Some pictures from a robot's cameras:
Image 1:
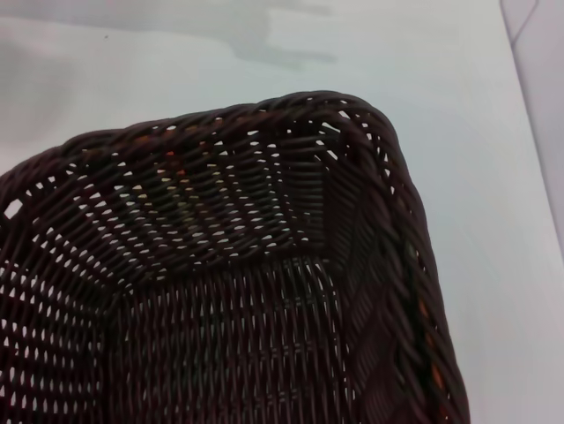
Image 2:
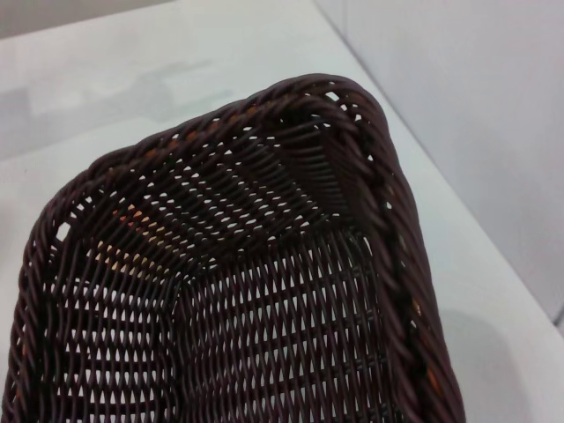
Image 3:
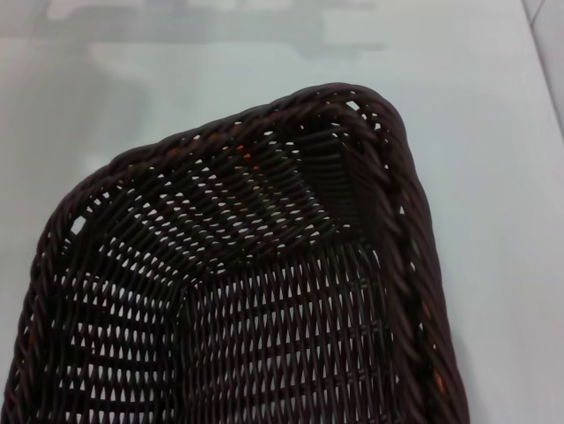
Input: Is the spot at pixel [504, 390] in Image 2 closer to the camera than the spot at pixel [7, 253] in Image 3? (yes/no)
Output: Yes
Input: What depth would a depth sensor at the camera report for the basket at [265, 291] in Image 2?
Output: 35.1 cm
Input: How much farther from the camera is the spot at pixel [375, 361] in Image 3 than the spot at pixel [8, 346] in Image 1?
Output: 8.0 cm
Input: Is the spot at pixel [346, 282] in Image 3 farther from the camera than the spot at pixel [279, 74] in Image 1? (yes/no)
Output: No
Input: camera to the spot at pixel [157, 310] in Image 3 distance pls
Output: 37.1 cm
